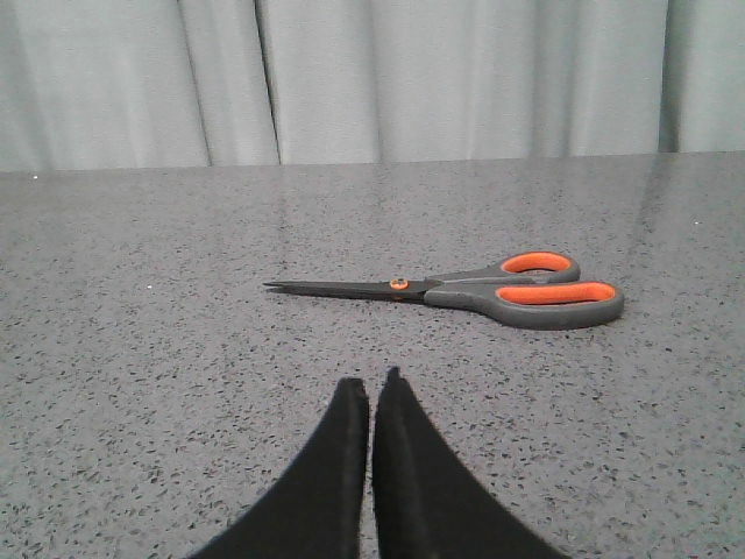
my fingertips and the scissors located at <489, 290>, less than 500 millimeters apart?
Yes.
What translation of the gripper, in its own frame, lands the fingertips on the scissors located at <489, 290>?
68 millimeters to the right, 58 millimeters down, 194 millimeters forward.
